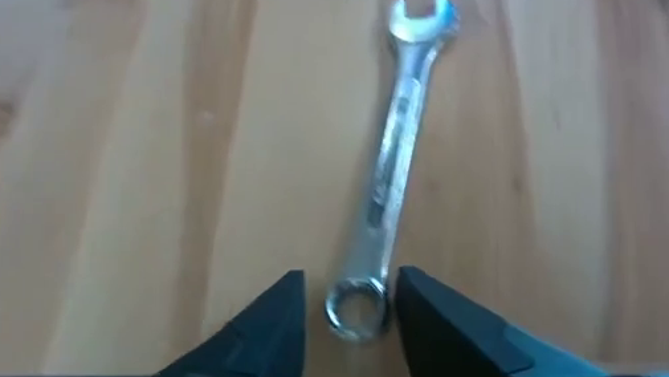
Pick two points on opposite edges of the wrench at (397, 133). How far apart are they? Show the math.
Real span ≈ 8.2 cm
Endpoints: (352, 340), (424, 17)
Span in pixels = √((424 − 352)² + (340 − 17)²) = 331 px
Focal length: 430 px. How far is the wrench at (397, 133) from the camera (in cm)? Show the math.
Distance = focal length × real span ÷ span in pixels = 430 × 8.2 ÷ 331 = 10.7 cm
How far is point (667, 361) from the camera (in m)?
0.082
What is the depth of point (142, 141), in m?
0.116
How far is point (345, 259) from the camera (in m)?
0.100
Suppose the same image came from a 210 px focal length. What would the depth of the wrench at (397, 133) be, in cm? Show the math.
Distance = focal length × real span ÷ span in pixels = 210 × 8.2 ÷ 331 = 5.2 cm
